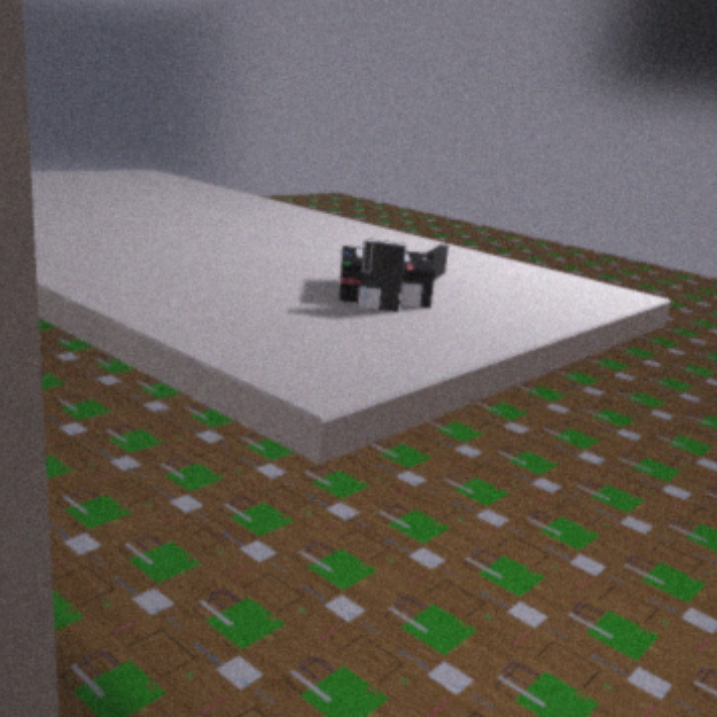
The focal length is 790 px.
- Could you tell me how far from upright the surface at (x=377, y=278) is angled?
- Approximately 0°
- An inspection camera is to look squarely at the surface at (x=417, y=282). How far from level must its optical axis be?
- Approximately 0°
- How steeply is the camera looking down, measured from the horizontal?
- Approximately 19°
